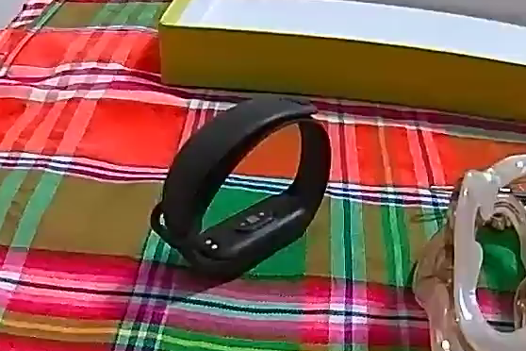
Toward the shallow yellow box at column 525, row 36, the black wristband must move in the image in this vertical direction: up.
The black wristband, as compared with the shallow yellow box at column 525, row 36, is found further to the left in the image.
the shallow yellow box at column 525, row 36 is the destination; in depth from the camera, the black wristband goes farther
